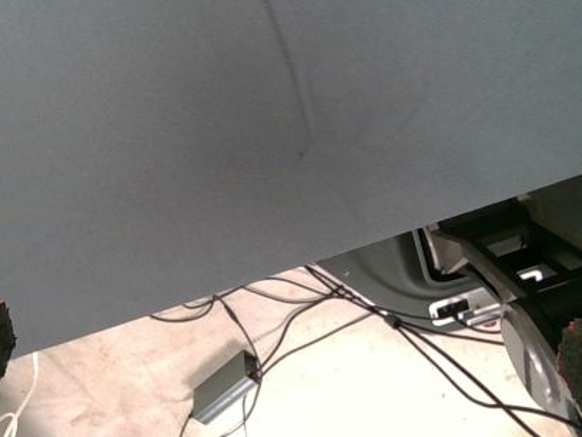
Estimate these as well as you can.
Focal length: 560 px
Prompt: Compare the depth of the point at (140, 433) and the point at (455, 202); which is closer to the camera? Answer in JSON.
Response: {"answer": "point at (455, 202)"}

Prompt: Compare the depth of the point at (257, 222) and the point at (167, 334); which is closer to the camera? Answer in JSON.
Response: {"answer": "point at (257, 222)"}

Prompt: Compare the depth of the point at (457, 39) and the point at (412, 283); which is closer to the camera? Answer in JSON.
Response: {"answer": "point at (457, 39)"}

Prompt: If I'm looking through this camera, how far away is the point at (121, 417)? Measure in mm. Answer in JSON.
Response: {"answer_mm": 1623}

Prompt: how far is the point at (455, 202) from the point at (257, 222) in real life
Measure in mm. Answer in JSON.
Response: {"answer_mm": 108}

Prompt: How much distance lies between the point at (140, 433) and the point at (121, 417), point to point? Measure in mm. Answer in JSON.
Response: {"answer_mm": 85}

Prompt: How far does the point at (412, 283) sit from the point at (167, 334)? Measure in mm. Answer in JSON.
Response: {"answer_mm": 722}

